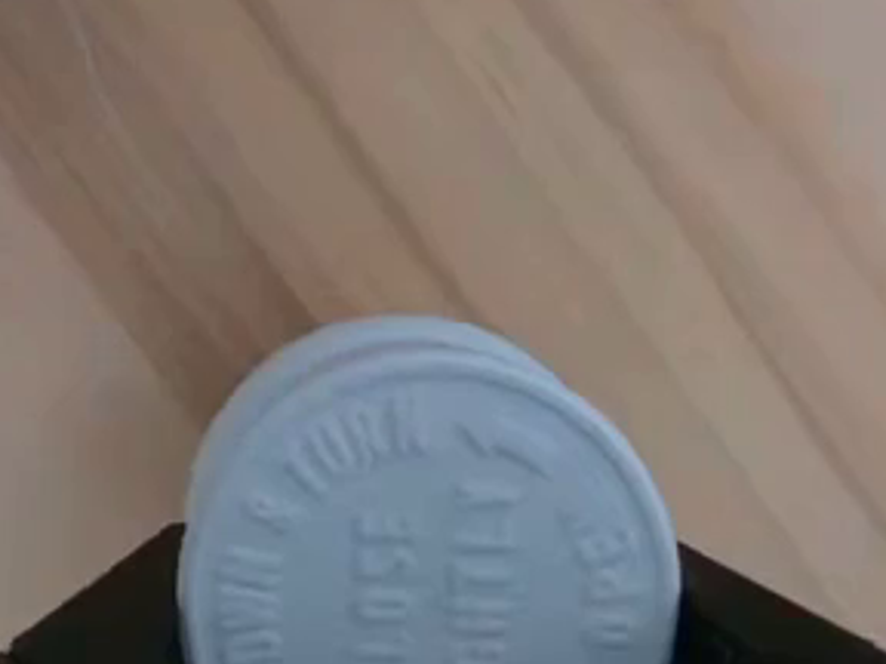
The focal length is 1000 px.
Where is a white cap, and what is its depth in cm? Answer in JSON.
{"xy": [432, 567], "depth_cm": 8.4}
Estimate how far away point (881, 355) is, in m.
0.18
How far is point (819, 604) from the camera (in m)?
0.18
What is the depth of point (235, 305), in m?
0.18
